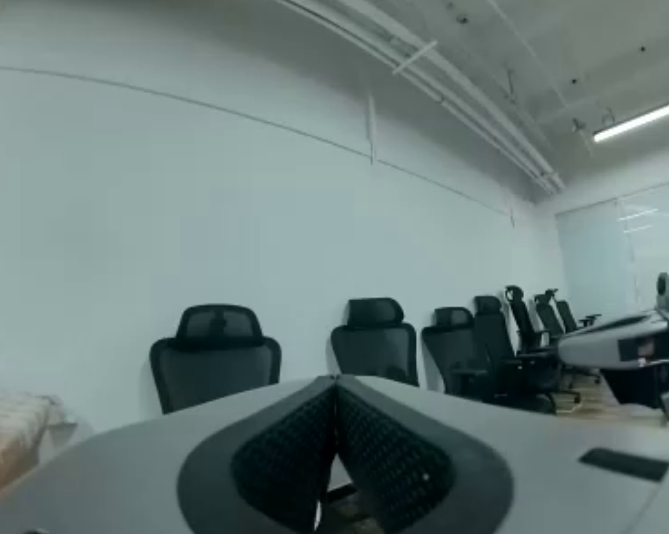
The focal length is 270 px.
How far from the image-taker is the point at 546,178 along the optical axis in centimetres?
320.9

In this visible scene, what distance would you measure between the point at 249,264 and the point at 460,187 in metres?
2.172

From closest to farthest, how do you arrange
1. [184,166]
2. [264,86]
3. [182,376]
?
[182,376] < [184,166] < [264,86]

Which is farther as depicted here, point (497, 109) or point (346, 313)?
point (497, 109)

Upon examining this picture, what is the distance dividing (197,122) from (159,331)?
3.310 feet

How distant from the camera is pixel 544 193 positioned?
12.384 feet

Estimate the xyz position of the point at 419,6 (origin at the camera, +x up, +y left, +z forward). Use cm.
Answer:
(238.7, -80.1, 185.0)

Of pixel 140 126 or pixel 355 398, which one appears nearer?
pixel 355 398

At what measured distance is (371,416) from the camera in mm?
88

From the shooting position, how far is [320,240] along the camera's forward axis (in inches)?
59.17

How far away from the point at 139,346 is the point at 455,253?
88.67 inches

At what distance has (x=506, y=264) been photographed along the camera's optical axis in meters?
2.814

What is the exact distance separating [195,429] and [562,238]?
16.711 ft

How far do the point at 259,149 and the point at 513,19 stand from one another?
9.189 feet

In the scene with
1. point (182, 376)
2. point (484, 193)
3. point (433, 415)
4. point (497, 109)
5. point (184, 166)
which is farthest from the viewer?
point (484, 193)

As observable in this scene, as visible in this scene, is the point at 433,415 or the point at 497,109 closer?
the point at 433,415

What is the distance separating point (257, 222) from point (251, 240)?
3.88 inches

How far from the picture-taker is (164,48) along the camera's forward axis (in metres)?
1.099

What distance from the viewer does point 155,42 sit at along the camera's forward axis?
1.068m

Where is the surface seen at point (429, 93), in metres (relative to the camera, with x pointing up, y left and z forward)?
(1.357, -0.762, 1.862)

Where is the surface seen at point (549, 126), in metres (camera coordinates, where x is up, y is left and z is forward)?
(2.007, -3.192, 3.142)

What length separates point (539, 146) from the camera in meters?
3.122

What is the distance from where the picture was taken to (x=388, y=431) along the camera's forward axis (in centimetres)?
8.0
